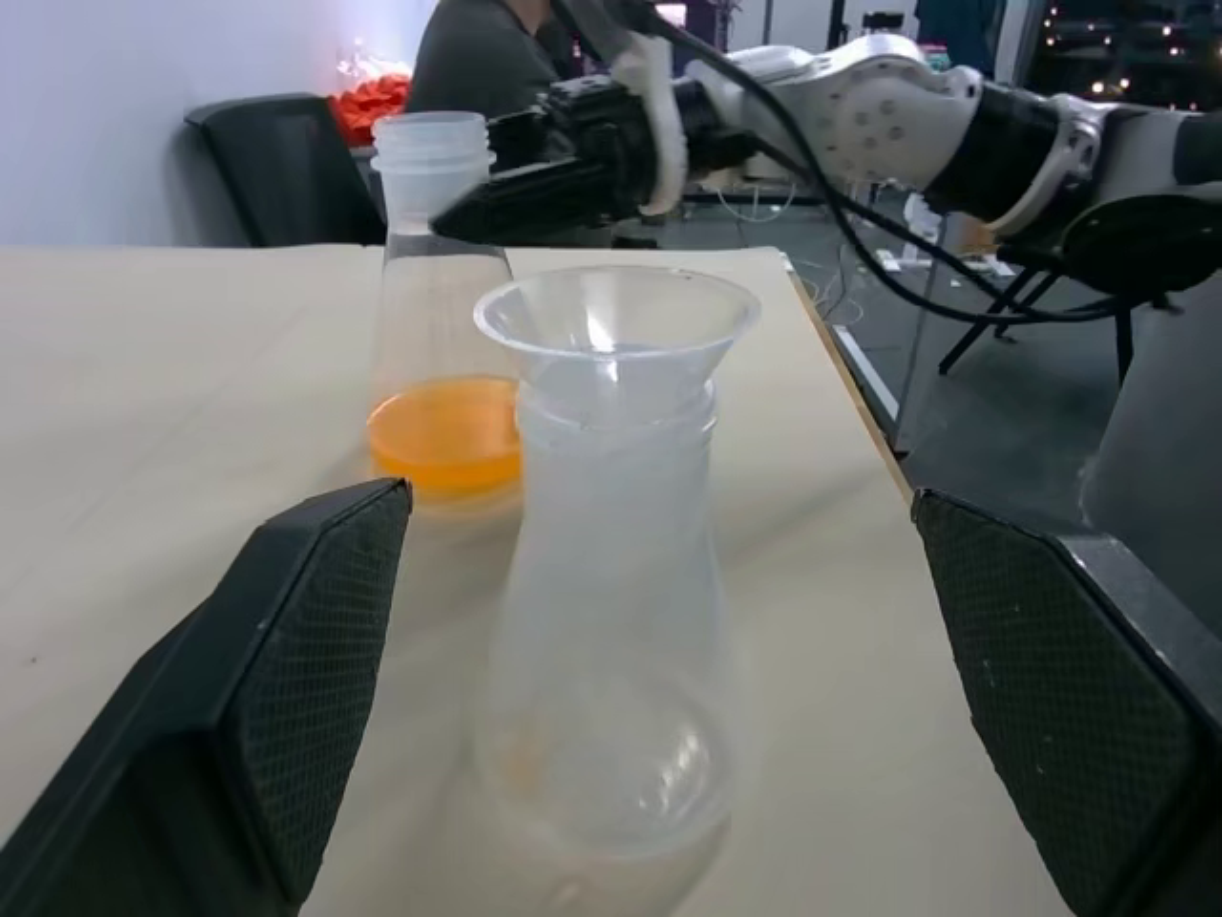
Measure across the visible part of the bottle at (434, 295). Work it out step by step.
Physical size ≈ 14.5 cm
Endpoints: (424, 115), (446, 500)
Apparent size = √((446 - 424)² + (500 - 115)²) = 386 px
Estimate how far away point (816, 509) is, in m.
0.319
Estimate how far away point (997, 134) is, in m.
0.321
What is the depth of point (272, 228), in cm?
99.2
